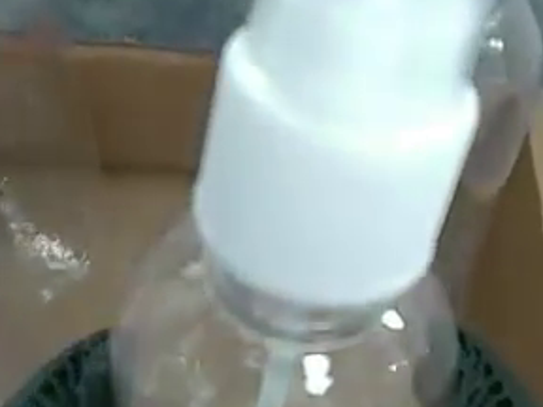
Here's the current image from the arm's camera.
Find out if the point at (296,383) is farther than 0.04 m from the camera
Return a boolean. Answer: true
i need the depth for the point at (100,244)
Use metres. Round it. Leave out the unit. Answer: 0.21
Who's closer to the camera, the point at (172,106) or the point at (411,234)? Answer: point at (411,234)
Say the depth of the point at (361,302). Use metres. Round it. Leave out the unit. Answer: 0.08
